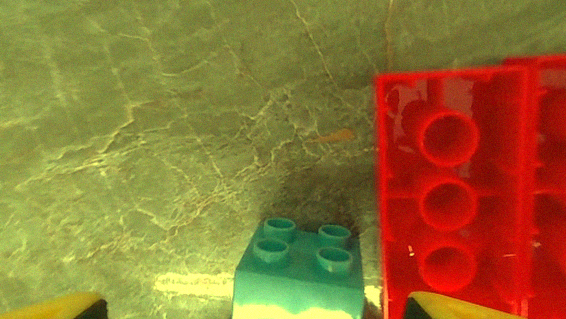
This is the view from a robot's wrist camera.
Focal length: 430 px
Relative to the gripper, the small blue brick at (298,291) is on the right.
